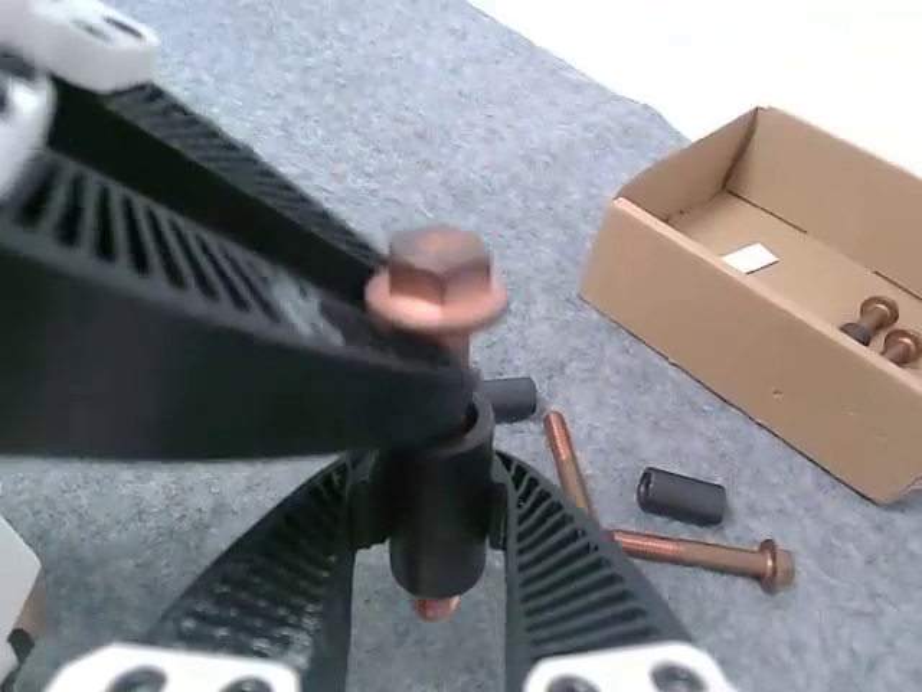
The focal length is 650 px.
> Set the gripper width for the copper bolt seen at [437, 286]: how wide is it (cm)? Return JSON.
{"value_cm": 1.9}
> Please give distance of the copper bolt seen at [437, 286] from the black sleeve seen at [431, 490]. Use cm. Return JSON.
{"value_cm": 4.0}
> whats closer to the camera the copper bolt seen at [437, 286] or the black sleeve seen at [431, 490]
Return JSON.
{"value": "copper bolt"}
